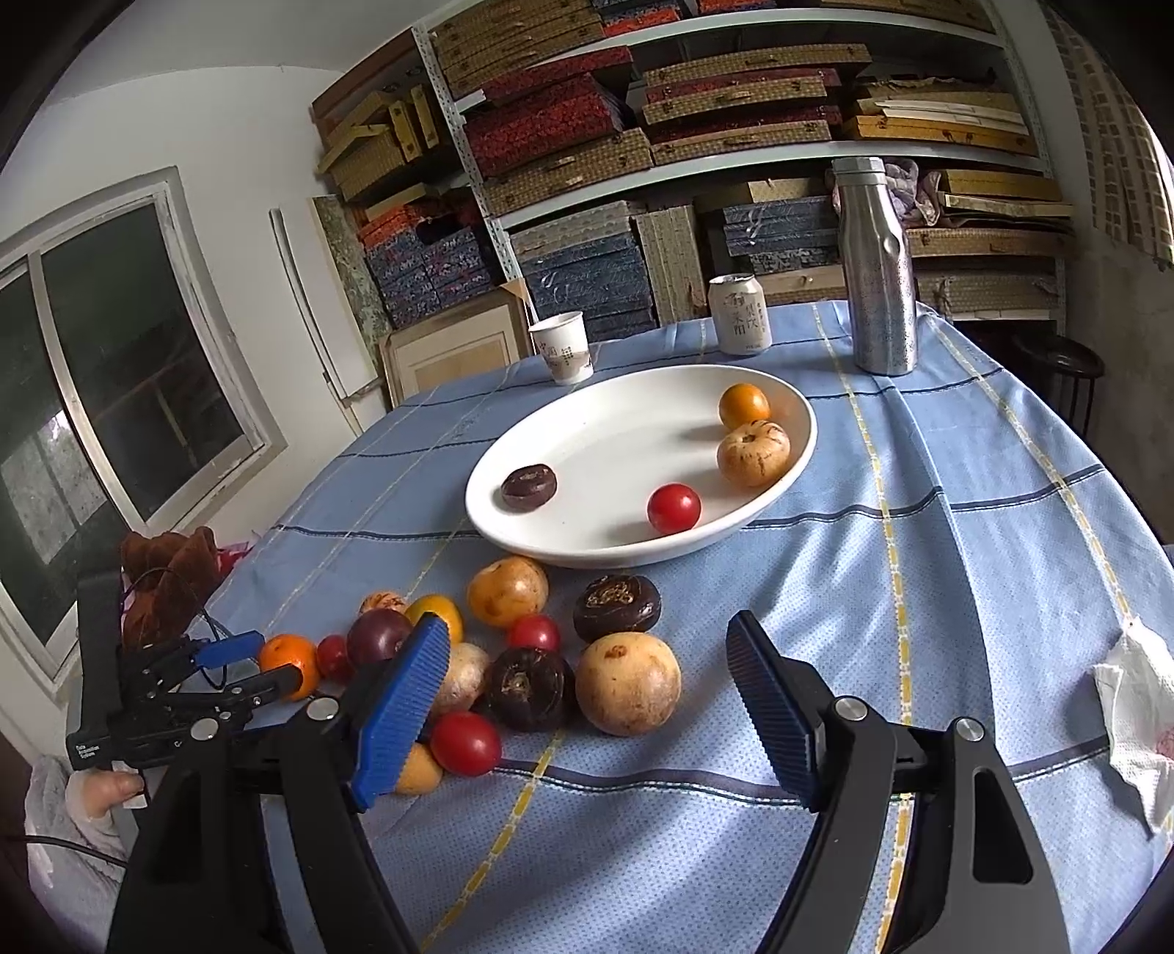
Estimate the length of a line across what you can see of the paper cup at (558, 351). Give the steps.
Actual span ≈ 6.1 cm
Edges: (542, 357), (587, 342)
Span in the image = √((587 − 542)² + (357 − 342)²) = 47 px
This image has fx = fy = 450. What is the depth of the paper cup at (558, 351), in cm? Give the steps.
Distance from the camera = focal length × actual span ÷ span in the image = 450 × 6.1 ÷ 47 = 58.4 cm
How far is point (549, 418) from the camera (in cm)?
41.4
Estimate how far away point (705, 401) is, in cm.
38.4
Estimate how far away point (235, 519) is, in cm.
108.0
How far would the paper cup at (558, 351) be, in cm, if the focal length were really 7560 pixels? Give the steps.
Distance from the camera = focal length × actual span ÷ span in the image = 7560 × 6.1 ÷ 47 = 981.2 cm
